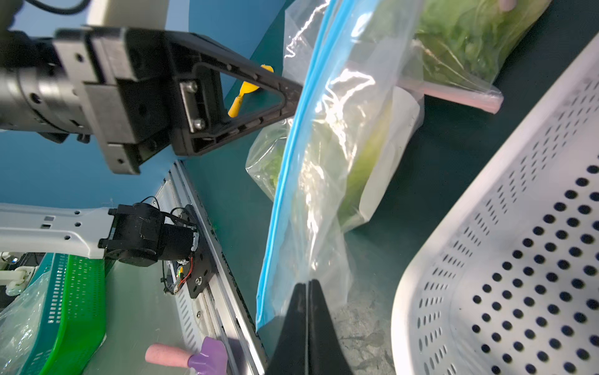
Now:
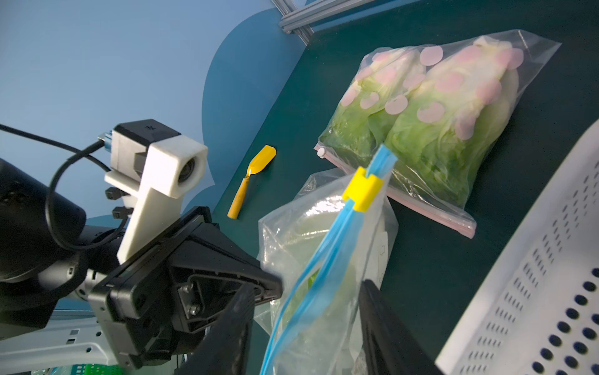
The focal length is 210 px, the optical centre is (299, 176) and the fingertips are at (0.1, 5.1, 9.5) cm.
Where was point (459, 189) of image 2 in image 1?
[488, 68]
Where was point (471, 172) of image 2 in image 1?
[501, 56]
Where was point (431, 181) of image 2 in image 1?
[463, 55]
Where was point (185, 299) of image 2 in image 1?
[188, 103]
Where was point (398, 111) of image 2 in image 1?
out of view
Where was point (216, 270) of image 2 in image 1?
[228, 63]
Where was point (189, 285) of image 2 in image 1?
[193, 84]
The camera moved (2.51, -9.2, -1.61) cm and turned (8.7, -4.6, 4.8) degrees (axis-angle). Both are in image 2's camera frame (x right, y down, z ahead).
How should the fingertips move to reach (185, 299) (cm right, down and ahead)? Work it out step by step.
Same point in image 1: (188, 103)
Lens distortion: small, but non-square pixels can throw off triangulation
Estimated depth ≈ 14.6 cm
Right of the camera ≈ -8.0 cm
Down from the camera ≈ 8.0 cm
Offset = (right, down, depth) - fingertips = (-8.0, 8.0, 14.6) - (0.1, 5.1, 9.5) = (-8.1, 2.9, 5.1) cm
Between the fingers? no
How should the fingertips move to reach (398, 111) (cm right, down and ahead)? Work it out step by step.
Same point in image 1: out of view, so can't triangulate
Estimated depth ≈ 24.7 cm
Right of the camera ≈ 11.6 cm
Down from the camera ≈ -7.1 cm
Offset = (right, down, depth) - fingertips = (11.6, -7.1, 24.7) - (0.1, 5.1, 9.5) = (11.5, -12.2, 15.2) cm
Between the fingers? no
